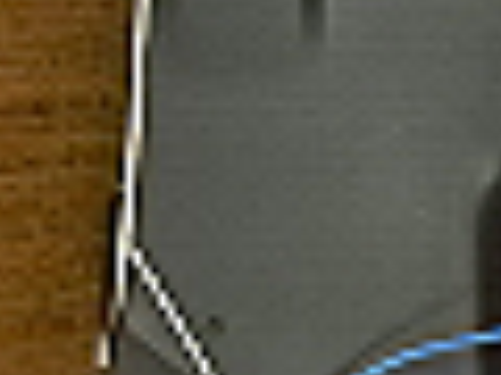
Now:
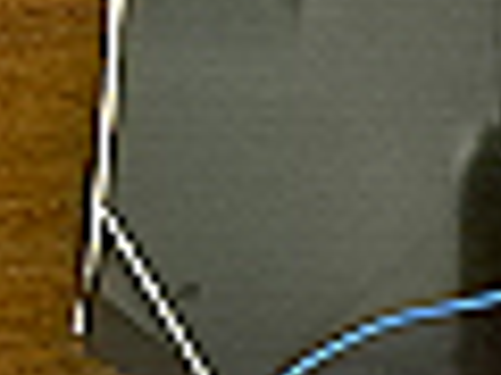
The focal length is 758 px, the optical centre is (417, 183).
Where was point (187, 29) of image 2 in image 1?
[209, 64]
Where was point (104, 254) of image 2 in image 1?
[129, 288]
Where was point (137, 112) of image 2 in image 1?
[162, 146]
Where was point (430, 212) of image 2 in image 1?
[449, 243]
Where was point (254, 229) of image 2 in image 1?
[277, 262]
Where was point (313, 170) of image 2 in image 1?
[333, 203]
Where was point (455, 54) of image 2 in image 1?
[471, 85]
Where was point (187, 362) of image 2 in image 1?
out of view
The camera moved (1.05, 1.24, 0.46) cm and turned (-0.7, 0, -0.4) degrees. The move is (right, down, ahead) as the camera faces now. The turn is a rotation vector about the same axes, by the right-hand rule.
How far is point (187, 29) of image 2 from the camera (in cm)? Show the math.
Same point in image 1: (209, 64)
Lens distortion: small
With the camera's turn undone = (209, 64) rotated by (0.7, 0, 0.4) degrees = (209, 53)
Shift in y = 53 - 29 = 24 px
Pixels from centre = 53 - 183 = -130 px
Depth = (focal length * move down - pixels from centre * move ahead) / shift = (758 * 1.24 - (-130) * 0.46) / 24 = (939.92 - (-59.8)) / 24 = 999.72 / 24 = 41.7 cm
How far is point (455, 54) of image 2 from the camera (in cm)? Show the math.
Same point in image 1: (471, 85)
Lens distortion: small
With the camera's turn undone = (471, 85) rotated by (0.7, 0, 0.4) degrees = (472, 76)
Shift in y = 76 - 54 = 22 px
Pixels from centre = 76 - 183 = -107 px
Depth = (focal length * move down - pixels from centre * move ahead) / shift = (758 * 1.24 - (-107) * 0.46) / 22 = (939.92 - (-49.22)) / 22 = 989.14 / 22 = 45.0 cm
